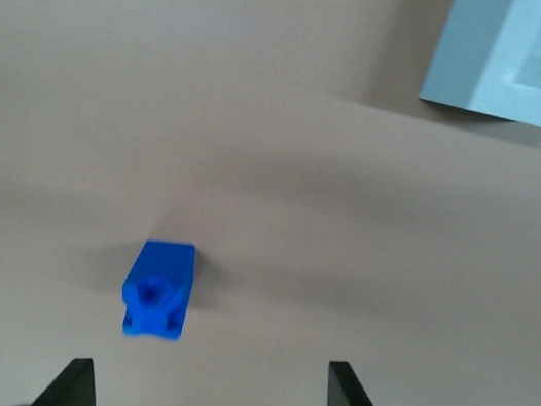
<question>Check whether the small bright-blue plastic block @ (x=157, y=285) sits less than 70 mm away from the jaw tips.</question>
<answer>No</answer>
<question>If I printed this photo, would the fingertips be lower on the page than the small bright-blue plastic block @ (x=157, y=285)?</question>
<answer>Yes</answer>
